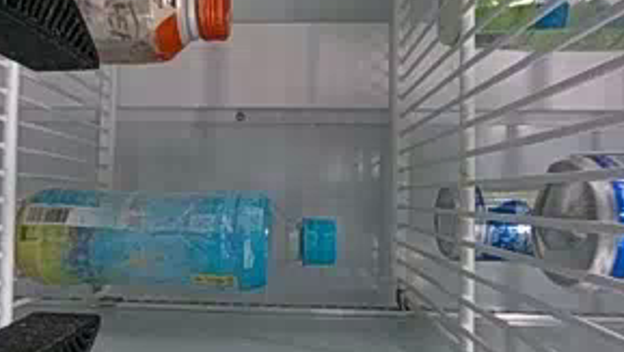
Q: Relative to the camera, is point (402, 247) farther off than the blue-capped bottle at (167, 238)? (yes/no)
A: yes
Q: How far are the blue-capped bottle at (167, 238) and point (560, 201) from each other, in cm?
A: 20.5 centimeters
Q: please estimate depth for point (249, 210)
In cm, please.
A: 28.8 centimeters
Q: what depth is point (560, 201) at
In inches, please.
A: 7.6 inches
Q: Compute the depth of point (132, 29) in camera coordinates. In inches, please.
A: 11.4 inches
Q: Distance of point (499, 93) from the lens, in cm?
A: 46.0 centimeters
